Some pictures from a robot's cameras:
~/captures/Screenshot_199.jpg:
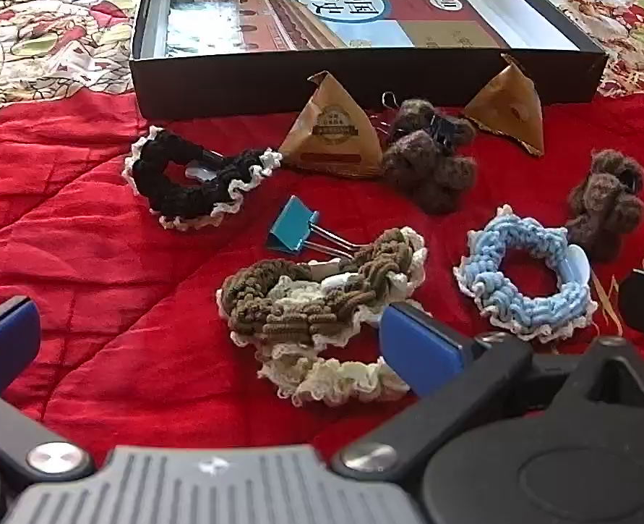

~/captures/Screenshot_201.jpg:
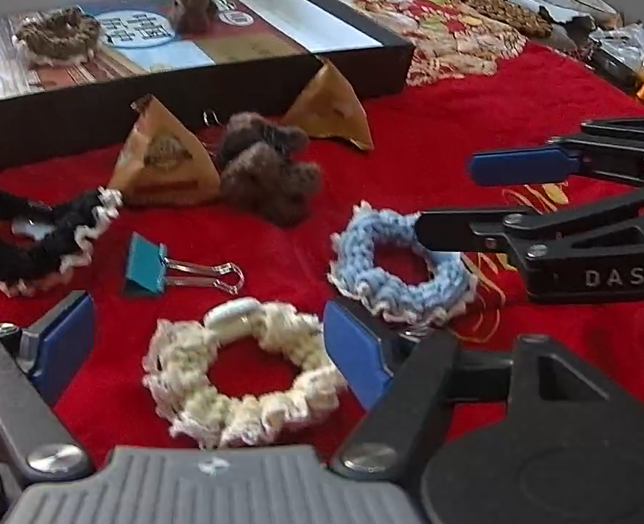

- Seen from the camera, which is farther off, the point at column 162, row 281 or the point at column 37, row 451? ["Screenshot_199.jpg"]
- That would be the point at column 162, row 281.
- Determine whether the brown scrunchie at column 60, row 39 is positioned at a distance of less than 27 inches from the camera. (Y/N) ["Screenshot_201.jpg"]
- Y
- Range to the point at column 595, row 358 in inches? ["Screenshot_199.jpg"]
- Around 3.6 inches.
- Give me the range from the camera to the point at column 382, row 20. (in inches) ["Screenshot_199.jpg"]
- It's roughly 15.4 inches from the lens.
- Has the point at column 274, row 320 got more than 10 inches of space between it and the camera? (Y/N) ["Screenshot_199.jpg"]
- N
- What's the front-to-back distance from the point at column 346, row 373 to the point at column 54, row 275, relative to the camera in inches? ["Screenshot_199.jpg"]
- Estimated 1.2 inches.
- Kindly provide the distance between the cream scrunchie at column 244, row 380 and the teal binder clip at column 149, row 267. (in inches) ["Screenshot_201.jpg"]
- Somewhere around 2.5 inches.
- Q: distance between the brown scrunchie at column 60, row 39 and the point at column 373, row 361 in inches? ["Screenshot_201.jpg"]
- Around 12.8 inches.
